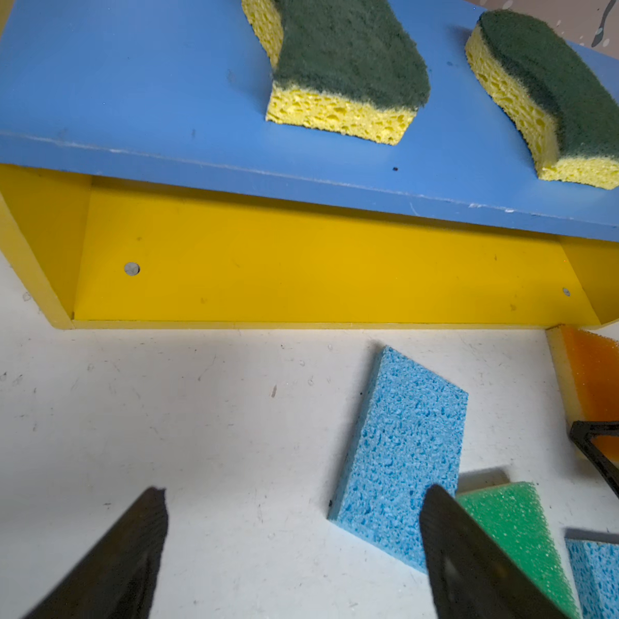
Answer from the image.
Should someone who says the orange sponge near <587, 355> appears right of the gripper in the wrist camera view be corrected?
no
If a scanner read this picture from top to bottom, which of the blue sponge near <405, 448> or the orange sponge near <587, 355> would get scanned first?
the orange sponge
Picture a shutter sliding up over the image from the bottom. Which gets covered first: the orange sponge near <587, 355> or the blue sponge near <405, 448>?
the blue sponge
